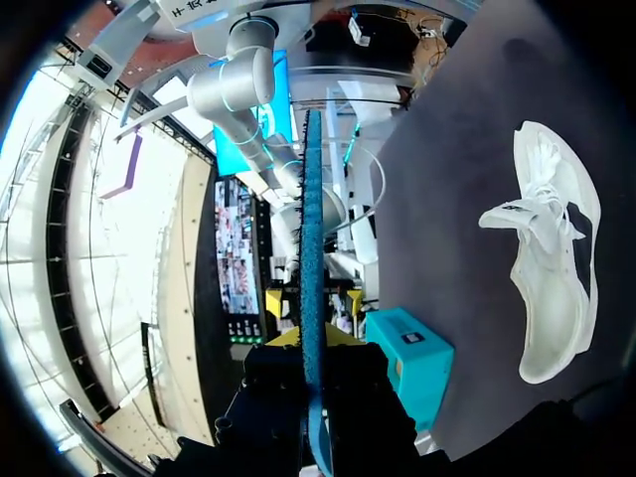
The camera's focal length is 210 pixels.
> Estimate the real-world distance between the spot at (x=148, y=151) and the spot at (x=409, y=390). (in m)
Around 5.70 m.
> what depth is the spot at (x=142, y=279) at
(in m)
Close to 3.76 m.
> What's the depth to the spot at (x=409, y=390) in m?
Approximately 0.36 m.
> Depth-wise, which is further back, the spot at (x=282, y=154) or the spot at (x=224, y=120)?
The spot at (x=282, y=154) is more distant.
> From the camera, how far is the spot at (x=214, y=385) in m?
The camera is 4.95 m from the spot at (x=214, y=385).
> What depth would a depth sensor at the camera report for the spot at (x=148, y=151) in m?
The spot at (x=148, y=151) sits about 3.39 m away.
